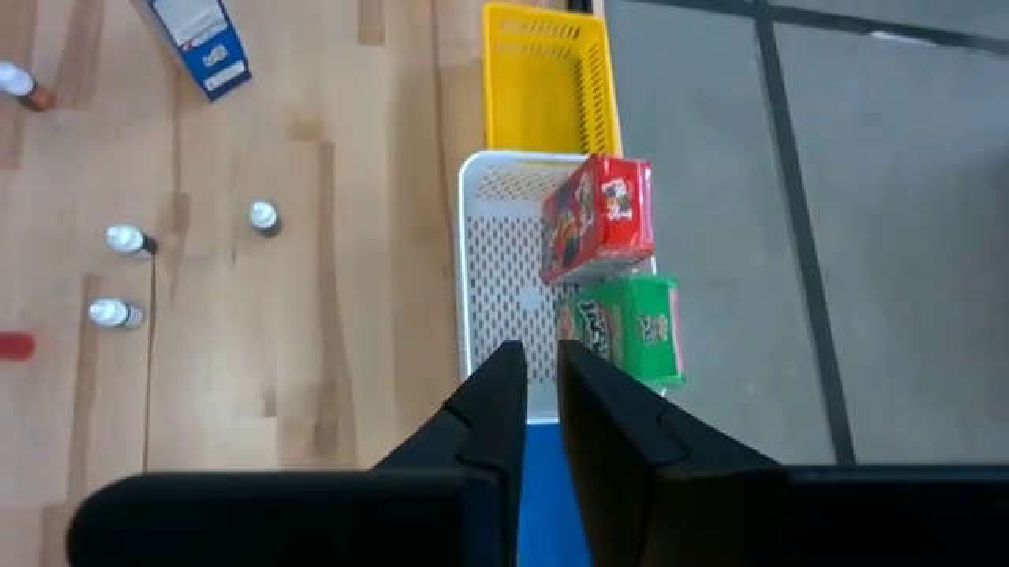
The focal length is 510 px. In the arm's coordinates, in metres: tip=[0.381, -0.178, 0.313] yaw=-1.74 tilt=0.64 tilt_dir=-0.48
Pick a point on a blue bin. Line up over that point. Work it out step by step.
Blue bin: at (543, 471)
Spot straight below the gripper: (427, 397)
Gap right in the picture ≈ 0.097 m
Gap up in the picture ≈ -0.059 m
Picture right, in the arm's axes = (cos(yaw), sin(yaw)) = (cos(-1.74), sin(-1.74)) = (-0.168, -0.986)
Picture up, in the arm's axes = (-sin(yaw), cos(yaw)) = (0.986, -0.168)
Move = gap right × picture right + gap up × picture up = 0.097 × (-0.168, -0.986) + (-0.059) × (0.986, -0.168) = (-0.074, -0.086) m
Goal = tip + move = (0.381, -0.178) + (-0.074, -0.086) = (0.307, -0.264) m
Length of the move = √((-0.074)² + (-0.086)²) = 0.113 m
Lined up before moving (within 0.02 m)? 0.113 ≥ 0.02, so no
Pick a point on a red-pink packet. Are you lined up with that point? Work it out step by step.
Red-pink packet: at (599, 219)
Spot straight below the gripper: (427, 397)
Gap right in the picture ≈ 0.100 m
Gap up in the picture ≈ 0.114 m
Picture right, in the arm's axes = (cos(yaw), sin(yaw)) = (cos(-1.74), sin(-1.74)) = (-0.168, -0.986)
Picture up, in the arm's axes = (-sin(yaw), cos(yaw)) = (0.986, -0.168)
Move = gap right × picture right + gap up × picture up = 0.100 × (-0.168, -0.986) + 0.114 × (0.986, -0.168) = (0.096, -0.118) m
Goal = tip + move = (0.381, -0.178) + (0.096, -0.118) = (0.477, -0.296) m
Length of the move = √(0.096² + (-0.118)²) = 0.152 m
Lined up (within 0.02 m)? 0.152 ≥ 0.02, so no
